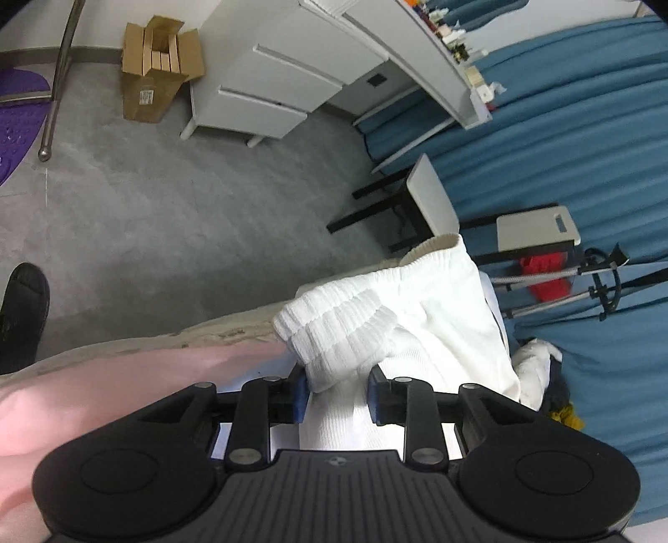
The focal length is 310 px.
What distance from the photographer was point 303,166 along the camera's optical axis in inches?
54.57

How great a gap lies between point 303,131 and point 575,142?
1.445m

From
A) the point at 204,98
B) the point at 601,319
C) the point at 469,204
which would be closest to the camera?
the point at 204,98

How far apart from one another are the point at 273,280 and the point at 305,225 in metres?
0.317

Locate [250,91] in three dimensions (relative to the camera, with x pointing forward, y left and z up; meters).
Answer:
(0.799, 0.287, 0.624)

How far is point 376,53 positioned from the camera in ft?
2.422

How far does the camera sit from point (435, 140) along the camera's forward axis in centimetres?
164.4

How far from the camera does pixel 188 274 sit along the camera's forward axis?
2.900ft

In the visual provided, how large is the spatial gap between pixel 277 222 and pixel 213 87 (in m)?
0.587

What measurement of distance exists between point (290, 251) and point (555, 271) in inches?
46.81

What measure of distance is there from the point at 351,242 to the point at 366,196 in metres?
0.365

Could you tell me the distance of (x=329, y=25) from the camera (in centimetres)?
59.9

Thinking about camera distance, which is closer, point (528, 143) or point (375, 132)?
point (528, 143)

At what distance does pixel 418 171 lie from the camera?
48.13 inches

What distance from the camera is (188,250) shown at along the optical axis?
2.947 feet

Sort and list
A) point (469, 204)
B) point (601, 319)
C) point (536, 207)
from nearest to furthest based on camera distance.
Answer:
point (601, 319), point (536, 207), point (469, 204)

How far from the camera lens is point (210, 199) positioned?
992mm

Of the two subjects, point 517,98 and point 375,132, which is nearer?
point 517,98

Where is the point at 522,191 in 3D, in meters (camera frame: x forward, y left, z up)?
(1.421, -0.961, 0.544)

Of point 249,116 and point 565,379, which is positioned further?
point 565,379

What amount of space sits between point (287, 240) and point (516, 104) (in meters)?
1.444

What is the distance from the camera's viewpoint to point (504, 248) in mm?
1161

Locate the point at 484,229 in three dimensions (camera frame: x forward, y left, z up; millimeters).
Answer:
(1543, -759, 340)
